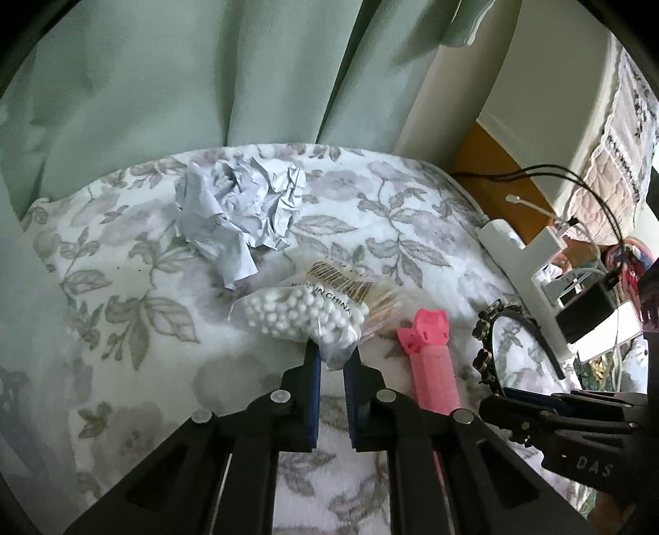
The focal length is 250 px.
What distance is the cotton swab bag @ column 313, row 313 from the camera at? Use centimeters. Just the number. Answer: 11.4
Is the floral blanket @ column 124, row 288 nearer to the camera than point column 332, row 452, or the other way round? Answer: point column 332, row 452
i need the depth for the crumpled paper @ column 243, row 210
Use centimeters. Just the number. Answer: 13.5
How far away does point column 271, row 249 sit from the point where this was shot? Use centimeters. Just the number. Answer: 18.7
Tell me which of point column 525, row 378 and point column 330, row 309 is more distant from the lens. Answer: point column 525, row 378
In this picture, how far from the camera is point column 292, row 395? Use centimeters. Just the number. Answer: 8.1
